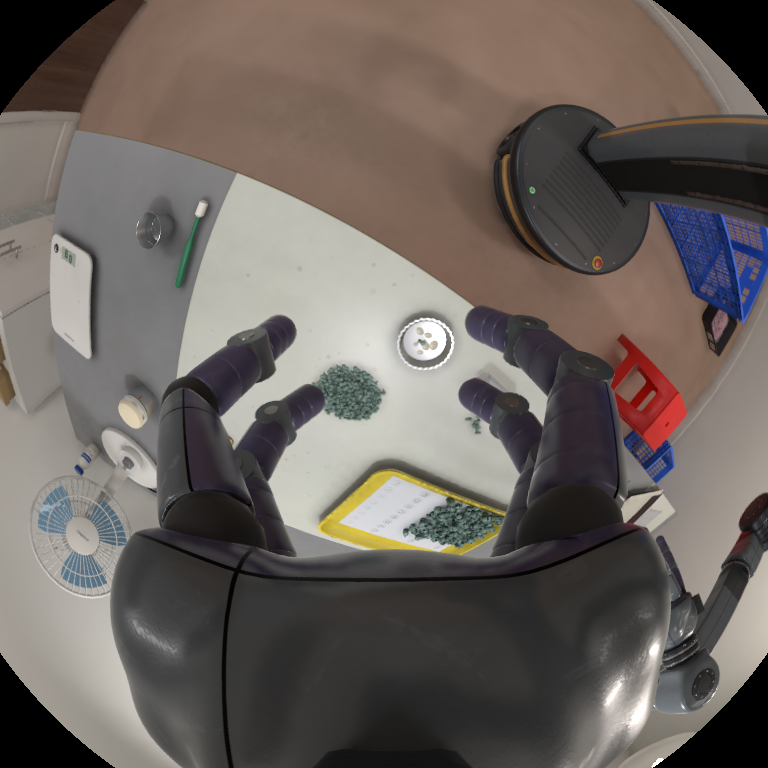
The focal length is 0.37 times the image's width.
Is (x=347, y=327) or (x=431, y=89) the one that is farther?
(x=431, y=89)

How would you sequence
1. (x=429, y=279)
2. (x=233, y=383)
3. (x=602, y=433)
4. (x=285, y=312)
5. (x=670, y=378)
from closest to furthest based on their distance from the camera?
(x=602, y=433)
(x=233, y=383)
(x=429, y=279)
(x=285, y=312)
(x=670, y=378)

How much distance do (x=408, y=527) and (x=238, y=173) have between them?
2.274 feet

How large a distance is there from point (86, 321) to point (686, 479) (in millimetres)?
3113

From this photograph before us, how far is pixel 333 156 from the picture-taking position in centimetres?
75.1

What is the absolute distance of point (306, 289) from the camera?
0.308 metres

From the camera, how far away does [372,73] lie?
55.8 cm

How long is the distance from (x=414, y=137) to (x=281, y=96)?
1.737ft

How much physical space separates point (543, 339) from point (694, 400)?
2768 millimetres

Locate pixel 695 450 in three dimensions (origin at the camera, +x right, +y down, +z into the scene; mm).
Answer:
(2443, 521, 1188)

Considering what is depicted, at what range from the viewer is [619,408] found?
981mm

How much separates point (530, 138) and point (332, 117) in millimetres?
659

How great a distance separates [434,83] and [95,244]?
1.105 metres

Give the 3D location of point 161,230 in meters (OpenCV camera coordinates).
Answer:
(-0.265, -0.183, 0.227)

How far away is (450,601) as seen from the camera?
0.023 m

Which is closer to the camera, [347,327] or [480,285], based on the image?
[347,327]

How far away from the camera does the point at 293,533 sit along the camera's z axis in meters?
0.623

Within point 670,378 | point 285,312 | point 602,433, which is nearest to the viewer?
point 602,433

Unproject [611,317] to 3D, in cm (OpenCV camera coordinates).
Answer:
(110.1, -32.2, 103.1)

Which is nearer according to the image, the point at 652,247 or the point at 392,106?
the point at 392,106

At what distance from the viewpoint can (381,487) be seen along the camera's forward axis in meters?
0.491

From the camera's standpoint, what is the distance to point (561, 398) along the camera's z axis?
0.222 ft

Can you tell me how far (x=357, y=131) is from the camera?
2.293 feet
